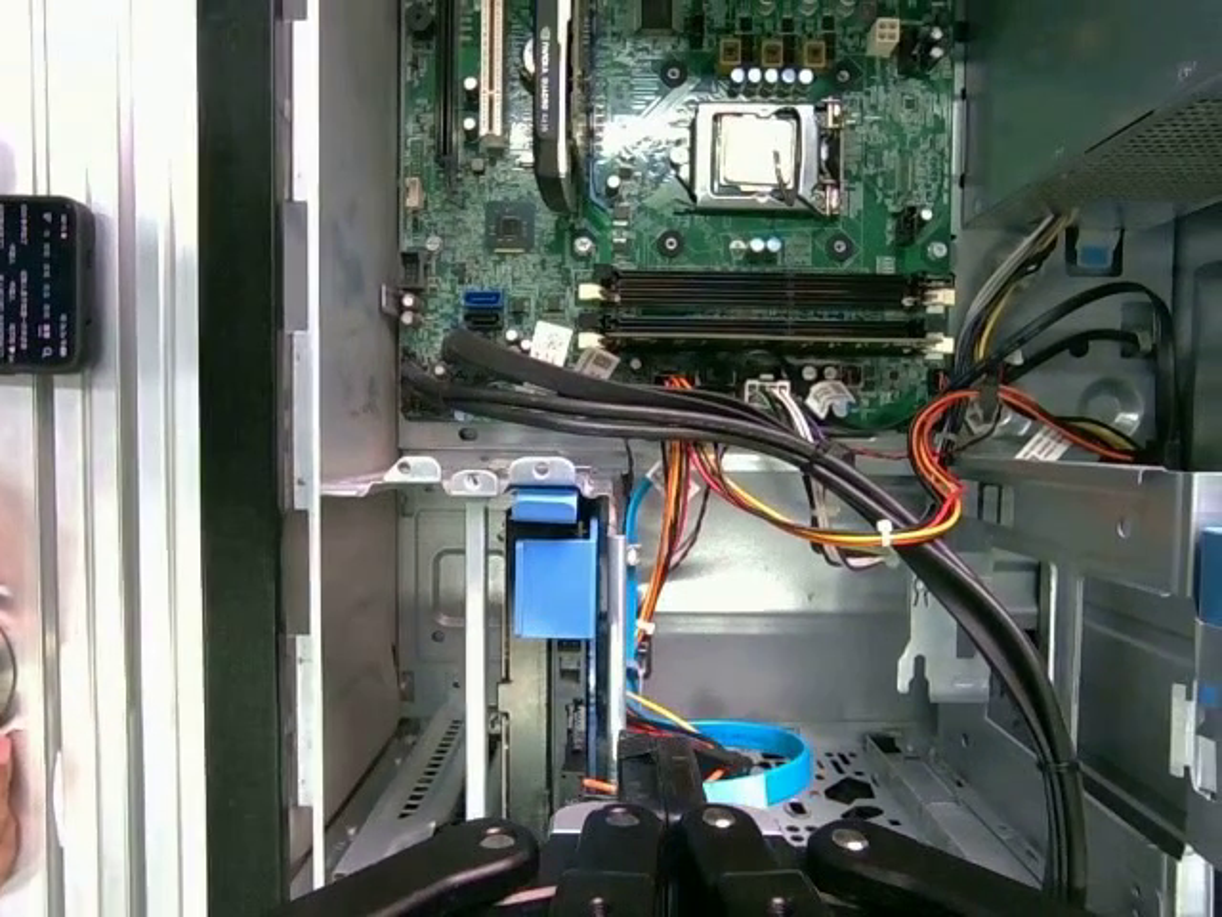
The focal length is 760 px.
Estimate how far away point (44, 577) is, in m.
0.359
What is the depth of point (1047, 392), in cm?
34.6
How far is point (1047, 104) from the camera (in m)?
0.275
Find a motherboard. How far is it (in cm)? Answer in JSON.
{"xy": [655, 190], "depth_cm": 33.3}
